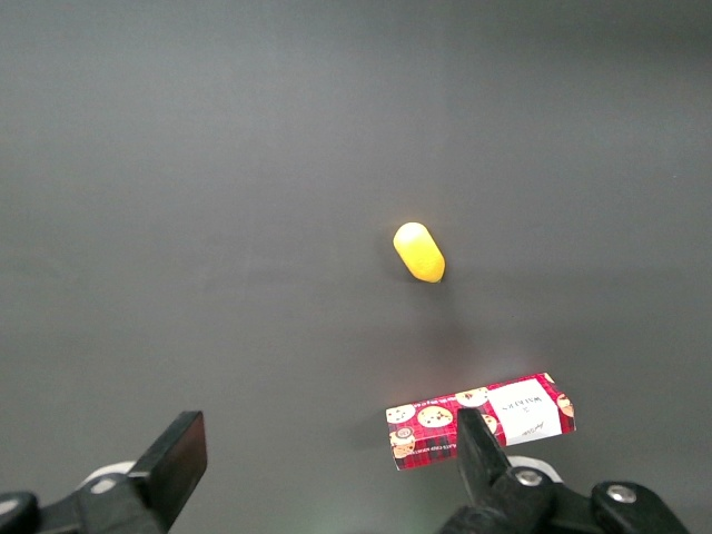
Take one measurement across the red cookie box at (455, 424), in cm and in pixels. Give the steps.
Actual size ≈ 24.9 cm
Endpoints: (390, 440), (568, 399)
Size in pixels = √((568 - 390)² + (440 - 399)²) = 183 px
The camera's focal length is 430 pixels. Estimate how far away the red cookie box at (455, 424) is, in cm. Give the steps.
Distance from the camera = focal length × actual size / size in pixels = 430 × 24.9 / 183 = 58.5 cm
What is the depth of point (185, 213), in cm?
57.0
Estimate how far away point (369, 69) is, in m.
0.529
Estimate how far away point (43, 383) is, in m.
0.615
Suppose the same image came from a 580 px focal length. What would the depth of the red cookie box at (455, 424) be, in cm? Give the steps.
Distance from the camera = focal length × actual size / size in pixels = 580 × 24.9 / 183 = 78.9 cm
